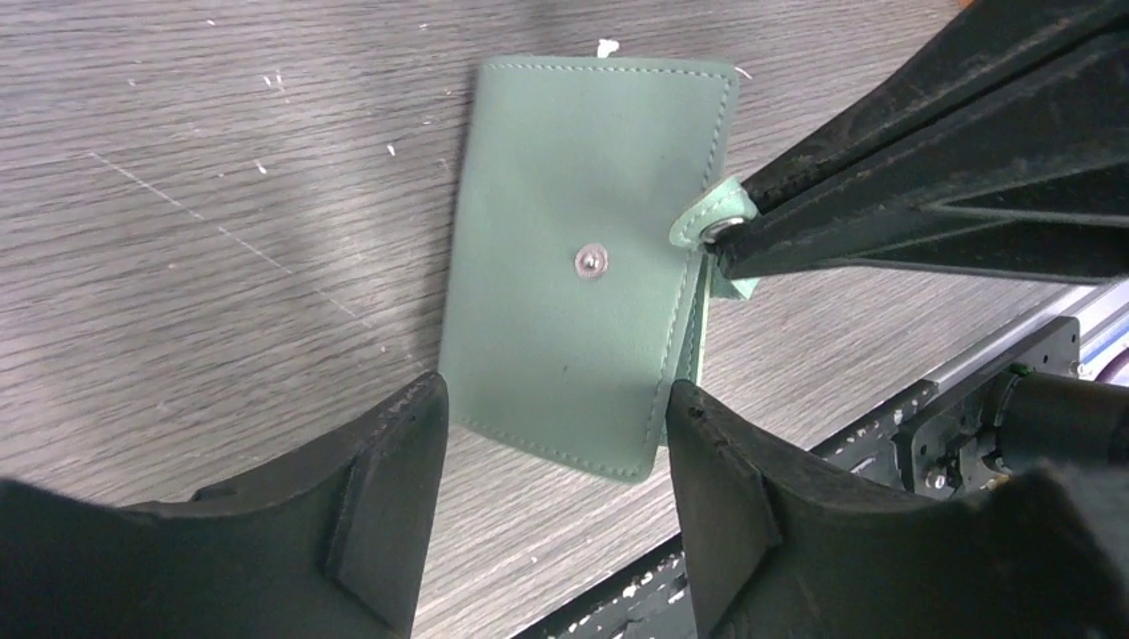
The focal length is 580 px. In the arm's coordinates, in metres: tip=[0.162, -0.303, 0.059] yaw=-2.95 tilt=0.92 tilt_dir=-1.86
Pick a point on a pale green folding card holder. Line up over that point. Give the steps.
Pale green folding card holder: at (586, 278)
Spot straight below the gripper: (554, 392)
Offset right in the picture ≈ 0.007 m
Offset up in the picture ≈ 0.028 m
Picture right, in the arm's axes = (cos(yaw), sin(yaw)) = (cos(-2.95), sin(-2.95)) = (-0.982, -0.190)
Picture up, in the arm's axes = (-sin(yaw), cos(yaw)) = (0.190, -0.982)
Move = offset right · picture right + offset up · picture up = 0.007 · (-0.982, -0.190) + 0.028 · (0.190, -0.982) = (-0.002, -0.029) m
Target = tip + move = (0.162, -0.303) + (-0.002, -0.029) = (0.160, -0.332) m
Distance to move = √((-0.002)² + (-0.029)²) = 0.029 m
Lined up before moving (within 0.02 m)? 0.029 ≥ 0.02, so no
